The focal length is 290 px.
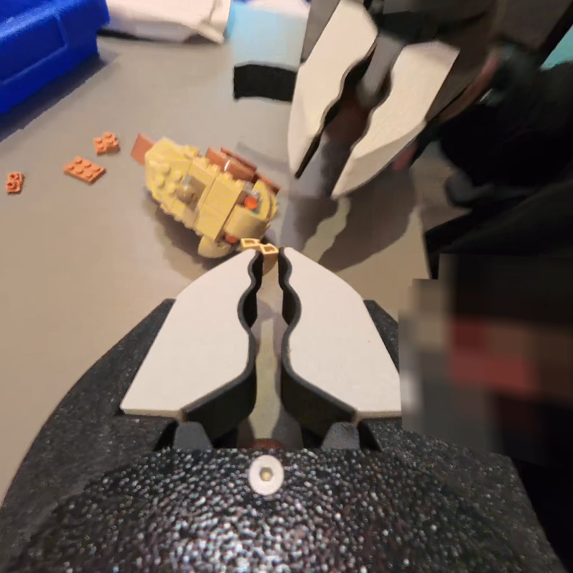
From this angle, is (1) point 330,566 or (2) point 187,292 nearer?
(1) point 330,566

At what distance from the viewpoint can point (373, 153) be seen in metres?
0.146

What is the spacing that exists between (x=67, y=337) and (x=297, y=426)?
0.440ft

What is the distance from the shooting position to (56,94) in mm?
244

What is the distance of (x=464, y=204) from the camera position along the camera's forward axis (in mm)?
452

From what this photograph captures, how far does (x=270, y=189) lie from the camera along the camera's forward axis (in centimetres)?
18.1

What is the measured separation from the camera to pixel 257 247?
0.145 m

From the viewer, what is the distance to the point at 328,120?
0.156m

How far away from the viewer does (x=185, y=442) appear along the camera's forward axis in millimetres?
57

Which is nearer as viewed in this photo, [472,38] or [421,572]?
[421,572]

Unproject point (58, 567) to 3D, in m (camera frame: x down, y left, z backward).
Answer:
(0.038, 0.031, -0.039)

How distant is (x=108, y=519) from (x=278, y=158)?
25.9cm

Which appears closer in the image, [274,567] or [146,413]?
[274,567]

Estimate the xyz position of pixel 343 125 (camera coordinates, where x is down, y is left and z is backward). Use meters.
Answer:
(-0.119, -0.041, -0.213)

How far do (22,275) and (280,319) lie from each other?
6.17 inches

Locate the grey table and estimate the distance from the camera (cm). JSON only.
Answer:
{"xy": [54, 286], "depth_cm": 16.6}

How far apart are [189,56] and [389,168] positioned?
253 millimetres

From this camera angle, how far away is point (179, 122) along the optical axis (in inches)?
10.02
